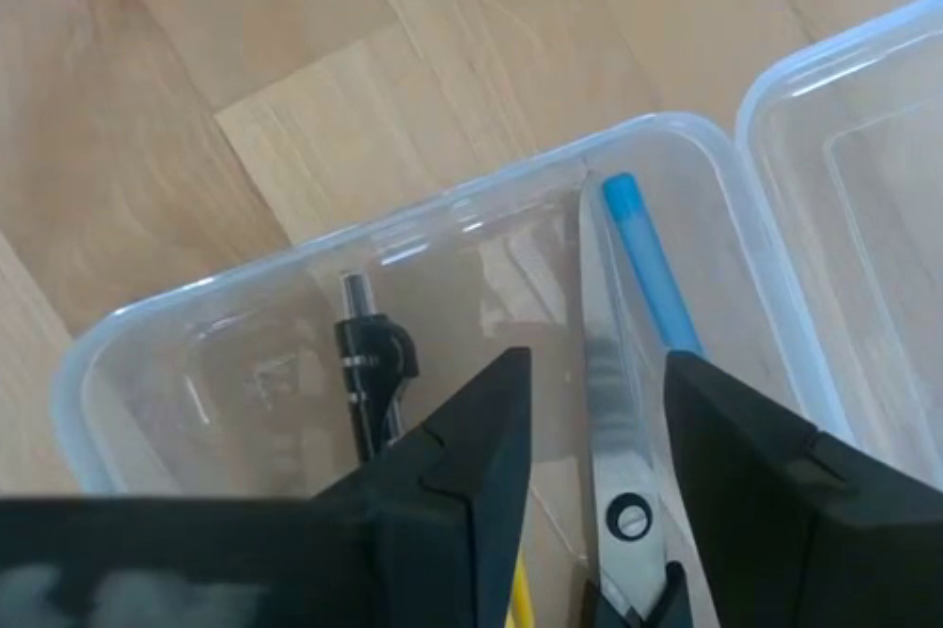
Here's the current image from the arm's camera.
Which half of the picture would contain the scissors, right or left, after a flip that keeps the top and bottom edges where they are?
left

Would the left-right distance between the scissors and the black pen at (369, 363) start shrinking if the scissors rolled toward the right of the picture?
no

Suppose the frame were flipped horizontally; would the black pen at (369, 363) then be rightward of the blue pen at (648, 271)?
yes

